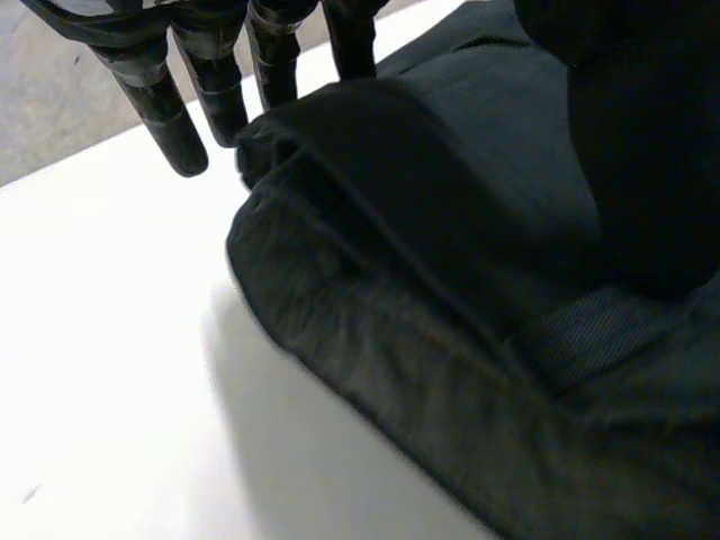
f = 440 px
[request] Along the viewing direction, how far away is point <299, 36>?
[1] 40.4 centimetres
[2] 67.7 centimetres
[reply] [2]
[request] Compute the norm of the vector from point <0, 420> to point <75, 91>.
[1] 15.0 centimetres
[2] 28.8 centimetres
[3] 55.5 centimetres
[4] 7.8 centimetres
[reply] [3]
[request] What depth does the camera see point <75, 91> at?
[1] 58.4 centimetres
[2] 91.2 centimetres
[reply] [1]
